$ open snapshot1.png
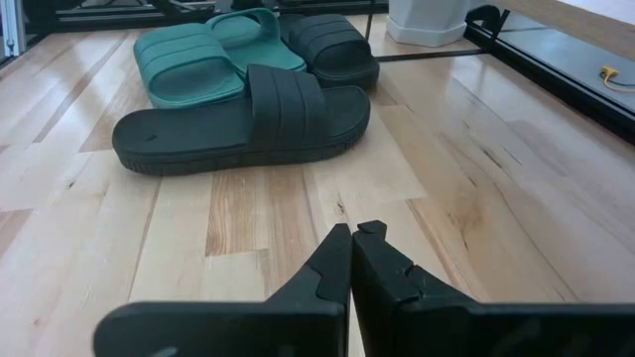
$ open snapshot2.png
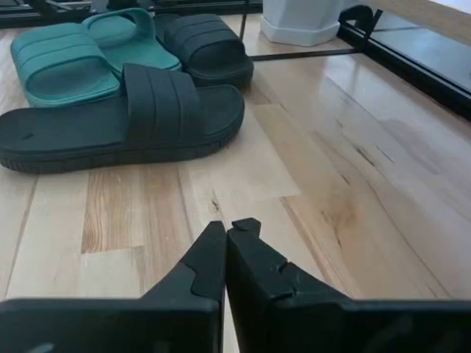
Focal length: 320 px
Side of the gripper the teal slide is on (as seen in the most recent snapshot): left
